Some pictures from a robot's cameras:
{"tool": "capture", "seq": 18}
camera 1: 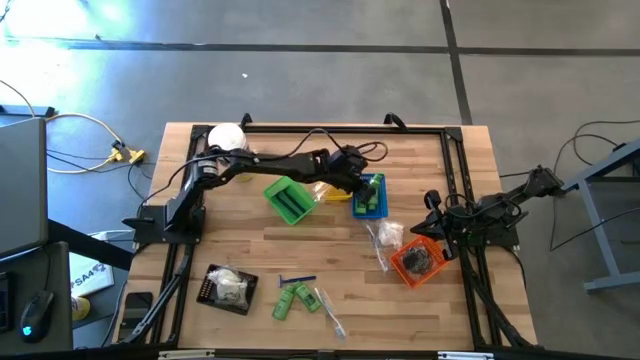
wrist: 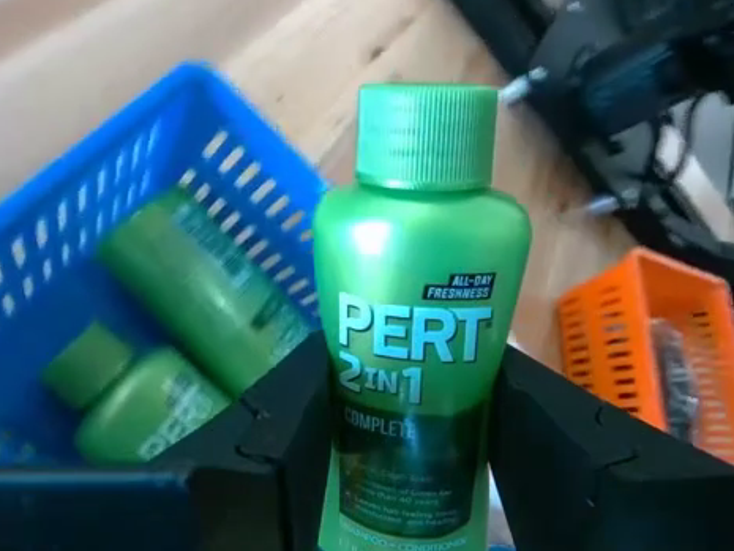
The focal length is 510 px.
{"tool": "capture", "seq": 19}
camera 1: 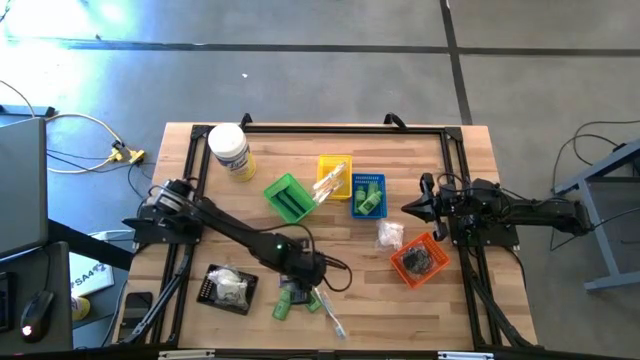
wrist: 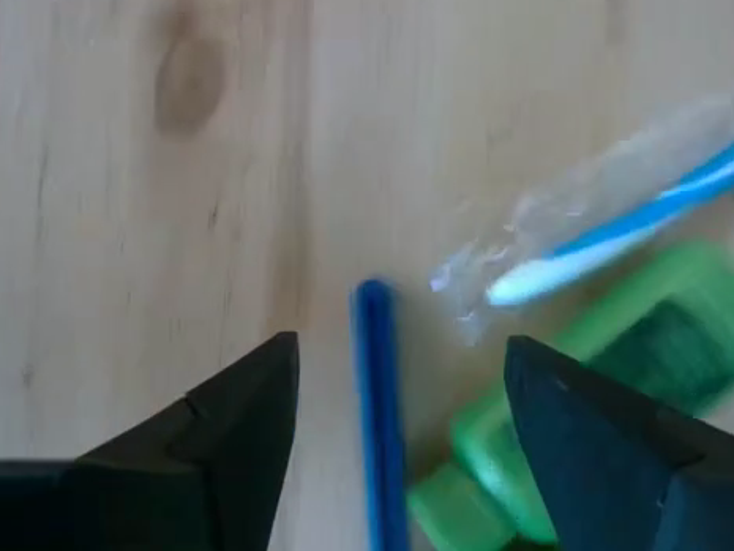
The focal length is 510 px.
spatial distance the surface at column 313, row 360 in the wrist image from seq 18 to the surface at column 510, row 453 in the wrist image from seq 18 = 36 millimetres
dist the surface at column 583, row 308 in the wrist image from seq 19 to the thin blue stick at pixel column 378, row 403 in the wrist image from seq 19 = 63 millimetres
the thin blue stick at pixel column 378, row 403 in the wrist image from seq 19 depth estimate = 129 millimetres
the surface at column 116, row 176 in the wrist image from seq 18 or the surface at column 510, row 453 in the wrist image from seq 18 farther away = the surface at column 116, row 176 in the wrist image from seq 18
